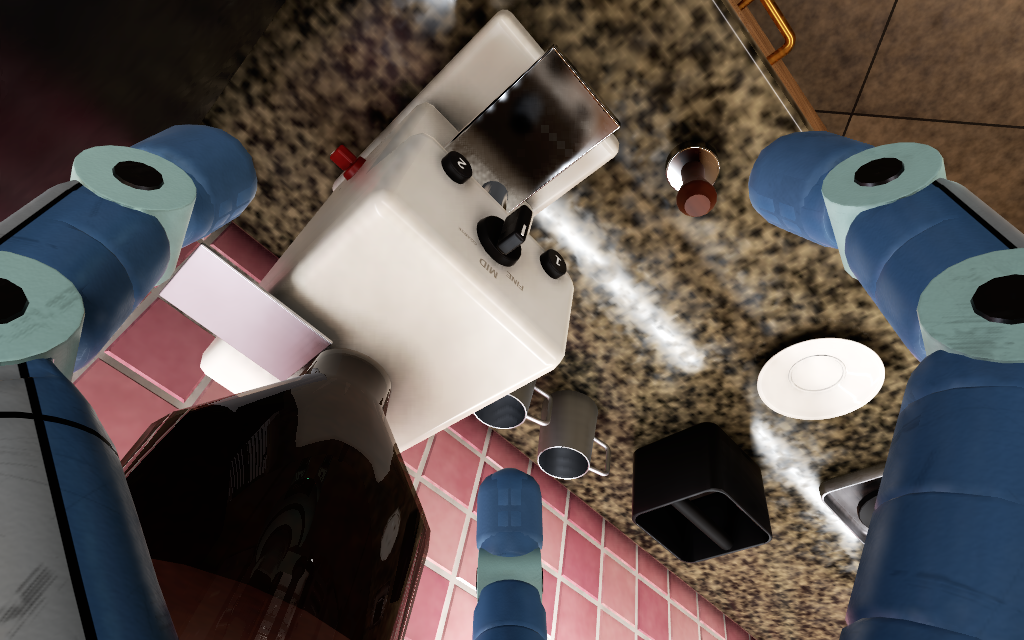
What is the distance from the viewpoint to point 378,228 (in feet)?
1.17

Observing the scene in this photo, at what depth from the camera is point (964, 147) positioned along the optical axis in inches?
59.27

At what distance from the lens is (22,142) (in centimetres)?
32.8

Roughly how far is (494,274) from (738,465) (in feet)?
2.08

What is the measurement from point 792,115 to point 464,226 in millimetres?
395

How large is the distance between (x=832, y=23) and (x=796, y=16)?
0.08 metres

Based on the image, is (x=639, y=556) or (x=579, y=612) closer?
(x=579, y=612)

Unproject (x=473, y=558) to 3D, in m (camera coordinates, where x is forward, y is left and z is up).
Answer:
(0.841, 0.054, -0.332)

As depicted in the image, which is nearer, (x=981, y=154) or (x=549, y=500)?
(x=549, y=500)

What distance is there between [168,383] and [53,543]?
26.90 inches

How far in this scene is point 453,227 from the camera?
38.2 centimetres

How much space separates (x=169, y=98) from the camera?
0.50 metres

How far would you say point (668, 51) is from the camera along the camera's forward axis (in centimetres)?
57.6

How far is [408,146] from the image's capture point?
40.0 cm

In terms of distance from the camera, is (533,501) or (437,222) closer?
(533,501)

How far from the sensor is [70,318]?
6.7 centimetres

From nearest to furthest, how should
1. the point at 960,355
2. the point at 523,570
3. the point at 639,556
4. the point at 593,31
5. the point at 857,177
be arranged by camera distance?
the point at 960,355 → the point at 857,177 → the point at 523,570 → the point at 593,31 → the point at 639,556

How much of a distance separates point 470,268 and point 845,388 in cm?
63.5

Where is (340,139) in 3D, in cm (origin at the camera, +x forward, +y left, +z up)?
(69.3, 19.6, 20.7)

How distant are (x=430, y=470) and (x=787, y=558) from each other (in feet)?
2.23

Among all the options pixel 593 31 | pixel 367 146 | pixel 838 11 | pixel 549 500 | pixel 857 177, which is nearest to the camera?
pixel 857 177

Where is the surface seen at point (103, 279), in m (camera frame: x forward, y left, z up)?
(0.076, 0.052, 0.005)

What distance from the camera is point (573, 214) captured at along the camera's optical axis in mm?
705
